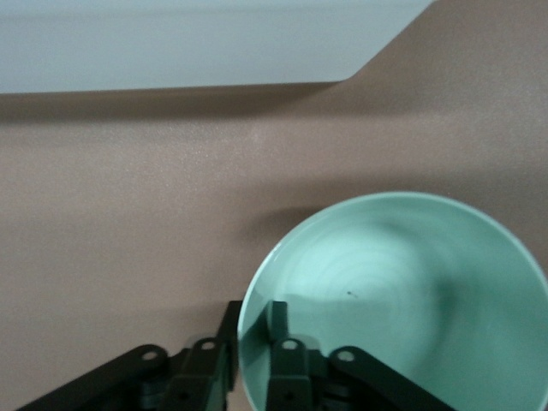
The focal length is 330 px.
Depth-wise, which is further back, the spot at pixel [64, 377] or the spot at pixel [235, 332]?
the spot at pixel [64, 377]
